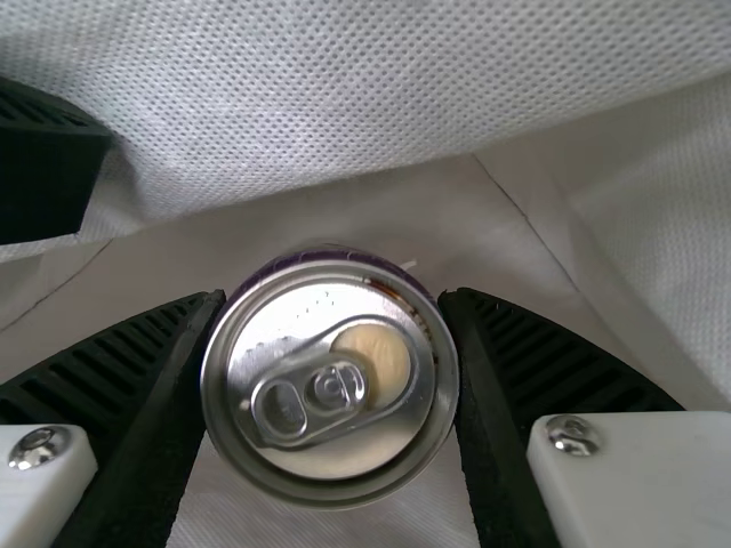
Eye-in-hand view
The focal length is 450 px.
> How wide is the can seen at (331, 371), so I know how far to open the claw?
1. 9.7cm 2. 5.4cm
2
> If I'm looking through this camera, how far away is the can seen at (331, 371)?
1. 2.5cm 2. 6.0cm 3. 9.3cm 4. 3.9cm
3
